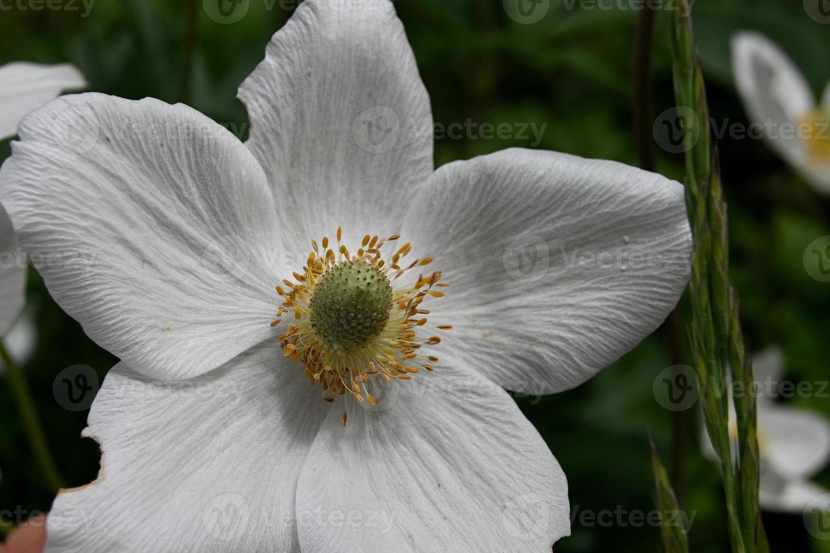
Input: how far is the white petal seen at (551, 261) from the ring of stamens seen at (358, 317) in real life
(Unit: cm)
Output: 2.0 cm
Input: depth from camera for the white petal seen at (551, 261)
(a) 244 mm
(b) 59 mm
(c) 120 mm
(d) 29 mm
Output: (c)
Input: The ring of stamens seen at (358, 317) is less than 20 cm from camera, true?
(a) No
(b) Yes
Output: (b)
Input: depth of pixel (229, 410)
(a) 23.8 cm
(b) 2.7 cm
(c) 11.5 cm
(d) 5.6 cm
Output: (c)
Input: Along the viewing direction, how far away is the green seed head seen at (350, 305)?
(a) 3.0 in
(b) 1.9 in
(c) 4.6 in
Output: (c)
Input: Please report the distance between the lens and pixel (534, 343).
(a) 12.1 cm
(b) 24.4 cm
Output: (a)
